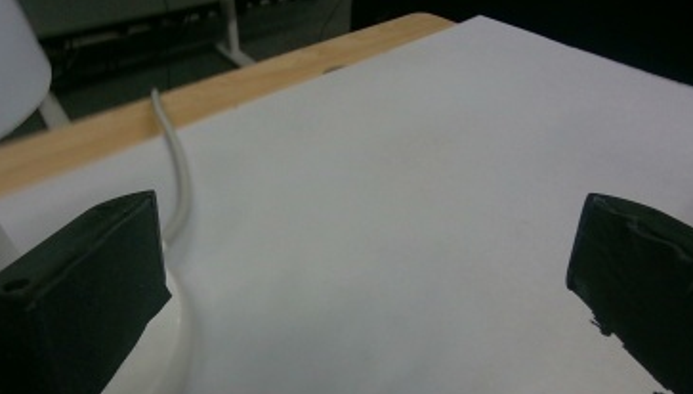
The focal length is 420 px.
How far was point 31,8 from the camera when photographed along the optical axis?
4.095 feet

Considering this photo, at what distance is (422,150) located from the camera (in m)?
0.34

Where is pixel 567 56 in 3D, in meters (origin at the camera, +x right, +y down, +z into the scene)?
(0.265, -0.168, 0.505)

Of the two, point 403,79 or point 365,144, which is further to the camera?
point 403,79

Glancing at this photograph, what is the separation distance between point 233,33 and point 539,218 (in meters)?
1.64

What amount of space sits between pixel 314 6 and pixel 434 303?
2373mm

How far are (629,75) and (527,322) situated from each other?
384 millimetres

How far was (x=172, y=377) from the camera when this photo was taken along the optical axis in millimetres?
181

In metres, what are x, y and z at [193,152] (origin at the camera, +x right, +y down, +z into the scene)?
(-0.121, -0.036, 0.323)

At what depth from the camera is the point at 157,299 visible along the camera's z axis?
0.09 meters

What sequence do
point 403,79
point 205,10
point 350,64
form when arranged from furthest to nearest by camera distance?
point 205,10 → point 350,64 → point 403,79

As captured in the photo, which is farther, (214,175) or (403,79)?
(403,79)

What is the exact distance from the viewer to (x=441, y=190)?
0.31 meters

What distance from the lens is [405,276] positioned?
25.0cm

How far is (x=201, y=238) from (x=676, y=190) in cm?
35.4

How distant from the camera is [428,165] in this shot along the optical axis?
331mm

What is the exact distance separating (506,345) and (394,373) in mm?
64

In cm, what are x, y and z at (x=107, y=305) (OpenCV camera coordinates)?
(-4.1, 1.9, 7.0)

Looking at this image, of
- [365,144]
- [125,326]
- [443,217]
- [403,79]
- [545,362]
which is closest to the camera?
[125,326]

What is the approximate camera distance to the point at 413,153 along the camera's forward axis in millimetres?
340

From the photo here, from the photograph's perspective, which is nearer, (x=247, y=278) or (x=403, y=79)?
(x=247, y=278)

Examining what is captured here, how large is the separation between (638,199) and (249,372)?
0.30 metres

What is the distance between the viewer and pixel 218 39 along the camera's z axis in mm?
1921
